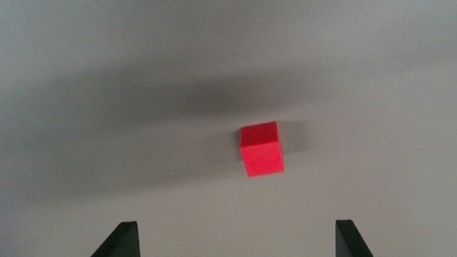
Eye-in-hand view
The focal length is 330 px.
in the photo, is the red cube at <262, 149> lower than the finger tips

no

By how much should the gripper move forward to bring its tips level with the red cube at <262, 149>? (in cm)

13.4 centimetres

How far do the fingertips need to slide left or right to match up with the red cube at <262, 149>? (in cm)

right: 1.5 centimetres

